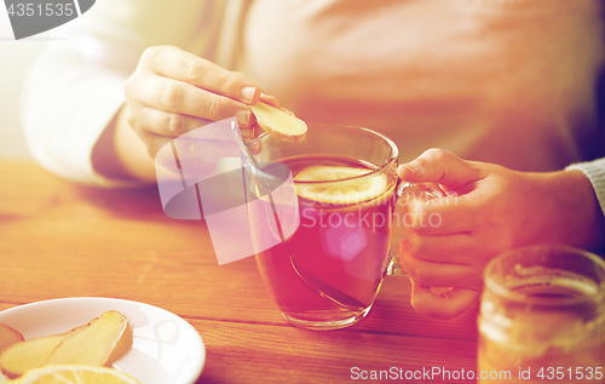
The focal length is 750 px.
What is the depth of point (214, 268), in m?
0.501
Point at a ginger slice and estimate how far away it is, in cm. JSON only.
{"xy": [280, 122], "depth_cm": 44.5}
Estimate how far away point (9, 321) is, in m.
0.414
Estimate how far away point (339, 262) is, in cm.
41.3
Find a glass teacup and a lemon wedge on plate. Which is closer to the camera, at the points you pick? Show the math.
Glass teacup: at (330, 223), depth ≈ 40.2 cm
Lemon wedge on plate: at (75, 376), depth ≈ 35.8 cm
Comparison: 35.8 < 40.2
Closer: lemon wedge on plate
